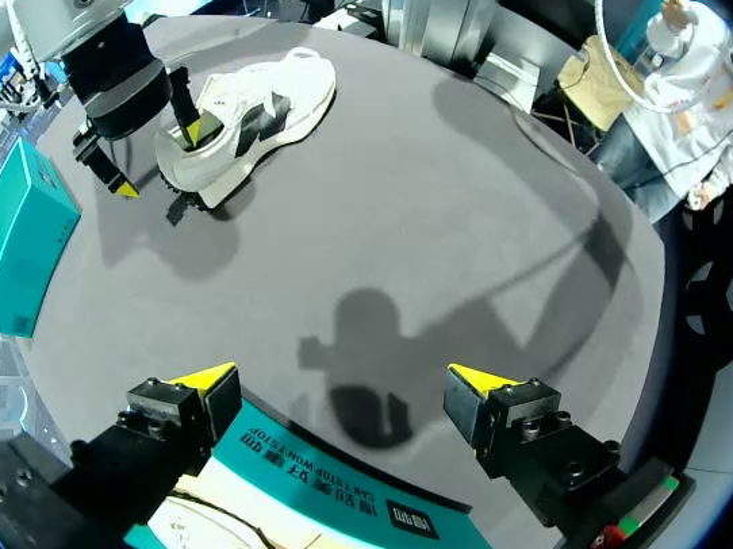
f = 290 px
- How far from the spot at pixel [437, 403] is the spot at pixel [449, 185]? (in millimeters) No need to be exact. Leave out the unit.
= 273
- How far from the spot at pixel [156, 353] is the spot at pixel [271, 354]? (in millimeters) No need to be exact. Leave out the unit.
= 164
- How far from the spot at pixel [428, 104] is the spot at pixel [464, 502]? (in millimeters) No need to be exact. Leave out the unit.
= 577
